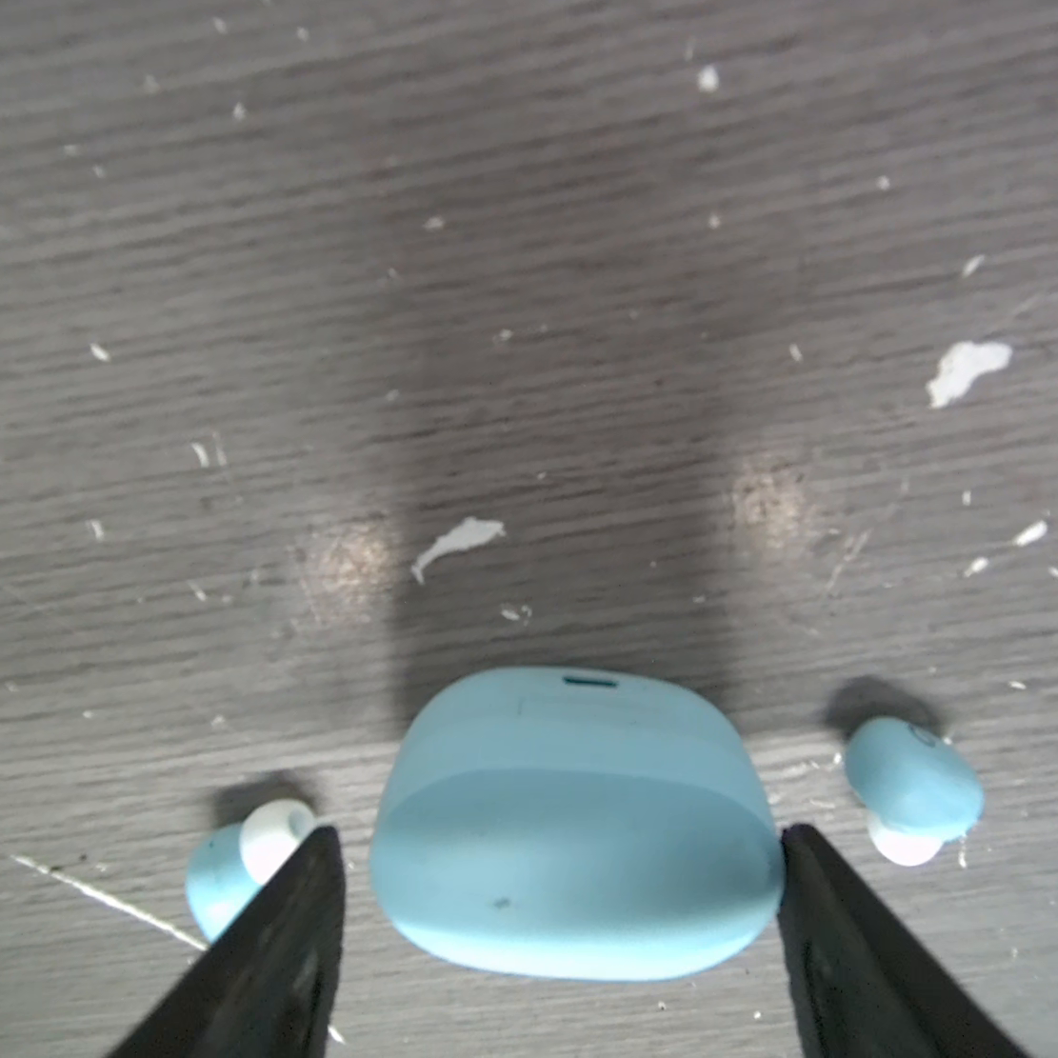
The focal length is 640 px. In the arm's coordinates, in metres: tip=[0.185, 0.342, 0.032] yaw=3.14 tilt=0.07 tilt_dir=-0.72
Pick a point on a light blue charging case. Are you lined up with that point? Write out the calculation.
Light blue charging case: at (561, 785)
Spot straight below the gripper: (559, 857)
Error right in the picture ≈ 0.000 m
Error up in the picture ≈ 0.016 m
Picture right, in the arm's axes = (cos(yaw), sin(yaw)) = (cos(3.14), sin(3.14)) = (-1.000, 0.002)
Picture up, in the arm's axes = (-sin(yaw), cos(yaw)) = (-0.002, -1.000)
Move = error right × picture right + error up × picture up = 0.000 × (-1.000, 0.002) + 0.016 × (-0.002, -1.000) = (0.000, -0.016) m
Goal = tip + move = (0.185, 0.342) + (0.000, -0.016) = (0.185, 0.326) m
Distance to move = √(0.000² + (-0.016)²) = 0.016 m
Lined up (within 0.02 m)? 0.016 < 0.02, so yes
